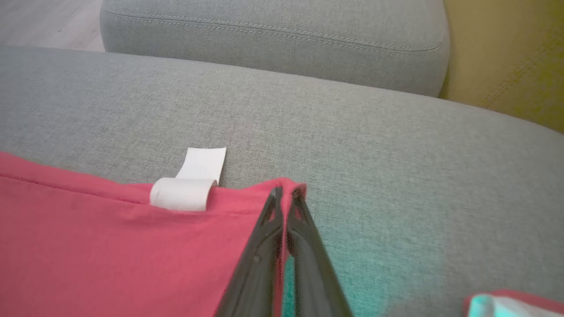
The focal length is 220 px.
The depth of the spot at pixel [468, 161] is 0.15 meters.
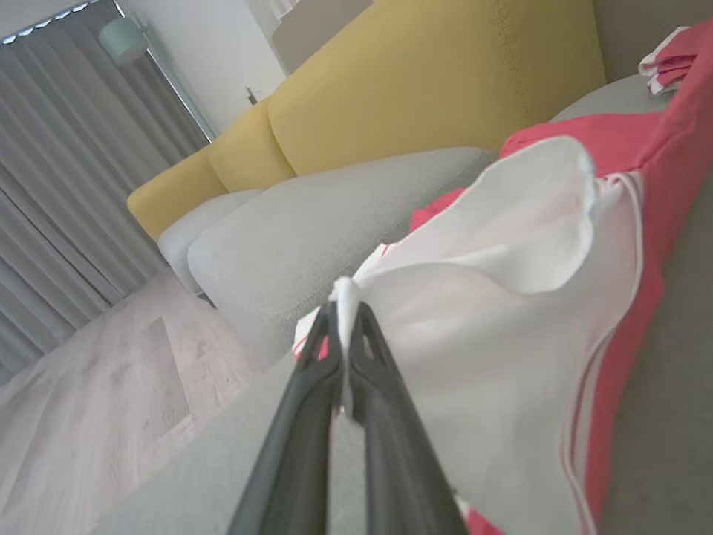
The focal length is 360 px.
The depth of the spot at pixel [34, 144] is 2.62 meters.
